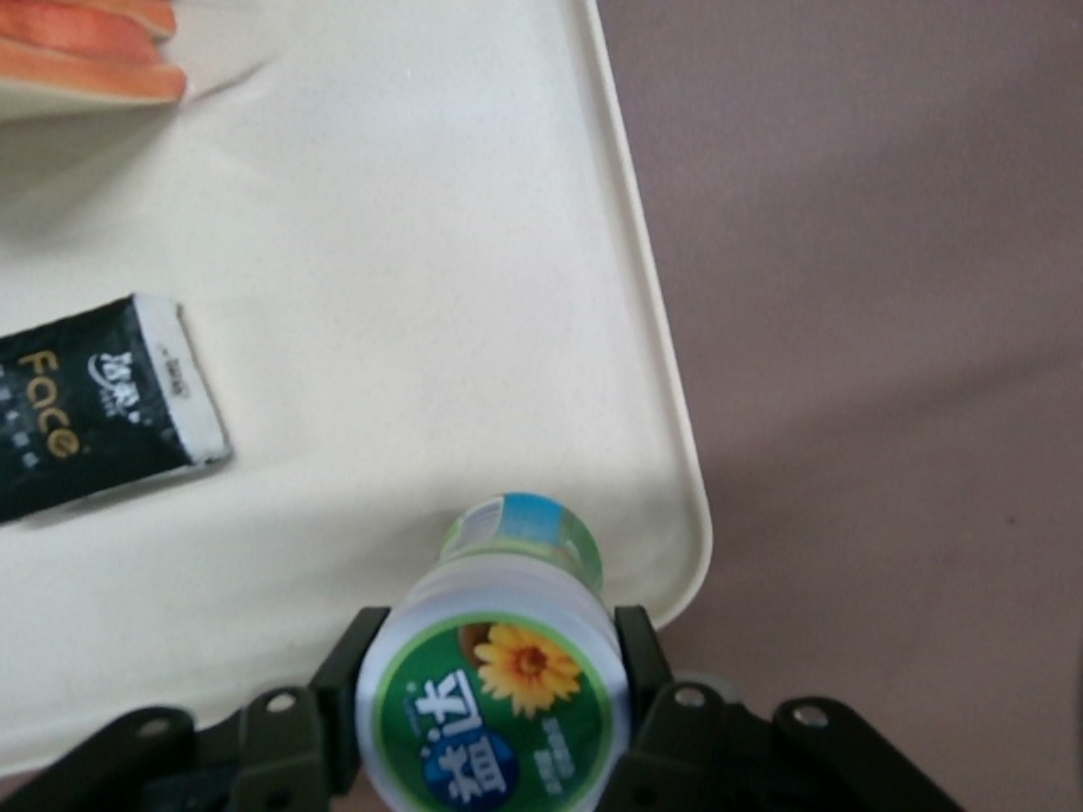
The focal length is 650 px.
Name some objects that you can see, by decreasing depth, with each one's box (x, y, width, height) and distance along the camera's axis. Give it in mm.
1. white tray: [0, 0, 711, 771], 212 mm
2. black tissue packet: [0, 294, 230, 229], 189 mm
3. orange bread slice: [0, 39, 186, 81], 164 mm

